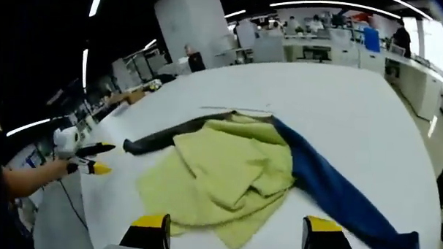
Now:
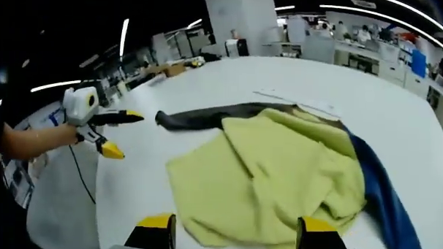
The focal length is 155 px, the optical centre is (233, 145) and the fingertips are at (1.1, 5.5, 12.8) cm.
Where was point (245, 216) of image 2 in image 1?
[194, 208]
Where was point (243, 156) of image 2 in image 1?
[188, 163]
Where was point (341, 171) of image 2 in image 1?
[269, 158]
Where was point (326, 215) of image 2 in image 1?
[257, 195]
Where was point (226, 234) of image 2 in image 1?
[182, 223]
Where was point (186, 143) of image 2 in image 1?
[148, 162]
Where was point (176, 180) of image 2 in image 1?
[143, 193]
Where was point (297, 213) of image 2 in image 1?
[229, 198]
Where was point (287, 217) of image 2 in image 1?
[222, 202]
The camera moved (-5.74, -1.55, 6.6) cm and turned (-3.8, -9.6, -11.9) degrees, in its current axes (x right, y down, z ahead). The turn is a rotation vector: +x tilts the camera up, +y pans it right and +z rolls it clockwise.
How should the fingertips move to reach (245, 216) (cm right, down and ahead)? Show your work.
Match in image 1: (194, 208)
Lens distortion: too large to triangulate
Depth by eye: about 18.2 cm
Right of the camera: about 1.5 cm
Down from the camera: about 9.0 cm
From the fingertips = (right, down, depth) - fingertips = (1.5, 9.0, 18.2) - (1.1, 5.5, 12.8) = (0.4, 3.5, 5.4) cm
Is that point where the fingertips would close? no
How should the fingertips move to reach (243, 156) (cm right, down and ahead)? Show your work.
Match in image 1: (188, 163)
Lens distortion: small
Without the rotation = (188, 163) rotated by (3.8, 9.6, 11.9) degrees = (213, 146)
Shift in x = 213 - 243 = -30 px
Pixels from centre = 213 - 233 = -20 px
Depth = (focal length * move right - pixels from centre * move ahead) / shift = (155 * (-5.74) - (-20) * 6.6) / (-30) = (-889.7 - (-132)) / (-30) = -757.7 / (-30) = 25.3 cm
Right of the camera = (x - centre x) * depth / focal length = (243 - 233) * 25.3 / 155 = 1.6 cm
Down from the camera = (y - centre y) * depth / focal length = (156 - 145) * 25.3 / 155 = 1.8 cm
From the fingertips = (right, down, depth) - fingertips = (1.6, 1.8, 25.3) - (1.1, 5.5, 12.8) = (0.5, -3.7, 12.5) cm
Is that point where the fingertips would close? no
